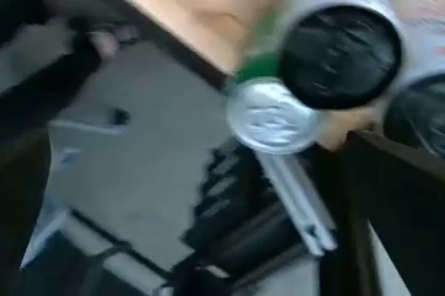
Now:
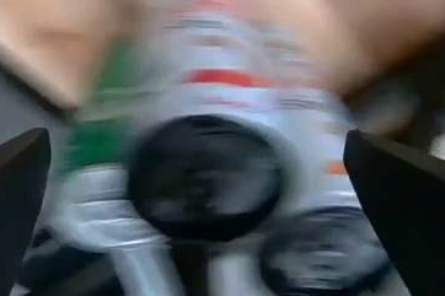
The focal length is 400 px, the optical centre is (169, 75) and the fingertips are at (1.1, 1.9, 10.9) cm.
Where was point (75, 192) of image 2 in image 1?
[241, 105]
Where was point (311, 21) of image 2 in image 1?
out of view
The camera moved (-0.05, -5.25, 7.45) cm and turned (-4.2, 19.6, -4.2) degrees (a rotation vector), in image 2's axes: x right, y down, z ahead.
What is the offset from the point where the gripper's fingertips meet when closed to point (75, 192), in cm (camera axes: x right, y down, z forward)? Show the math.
Same point in image 1: (241, 105)
Lens distortion: small
Without the rotation = (241, 105) rotated by (4.2, -19.6, 4.2) degrees = (102, 75)
Disparity in y = 75 − 192 = -117 px
Pixels from centre = 75 − 75 = 0 px
Depth = (focal length × move down − pixels from centre × move ahead) / disparity = (400 × (-5.25) − 0 × 7.45) / (-117) = (-2100 − 0) / (-117) = -2100 / (-117) = 17.9 cm
Right of the camera = (x − centre x) × depth / focal length = (75 − 169) × 17.9 / 400 = -4.2 cm
Down from the camera = (y − centre y) × depth / focal length = (192 − 75) × 17.9 / 400 = 5.2 cm
From the fingertips = (right, down, depth) − fingertips = (-4.2, 5.2, 17.9) − (1.1, 1.9, 10.9) = (-5.3, 3.3, 7.0) cm
Between the fingers? no
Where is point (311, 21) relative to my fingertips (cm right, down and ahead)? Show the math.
Same point in image 1: out of view, so can't triangulate
Estimated depth ≈ 26.3 cm
Right of the camera = (x − centre x) × depth / focal length = (311 − 169) × 26.3 / 400 = 9.3 cm
Down from the camera = (y − centre y) × depth / focal length = (21 − 75) × 26.3 / 400 = -3.6 cm
From the fingertips = (right, down, depth) − fingertips = (9.3, -3.6, 26.3) − (1.1, 1.9, 10.9) = (8.2, -5.5, 15.4) cm
Between the fingers? no
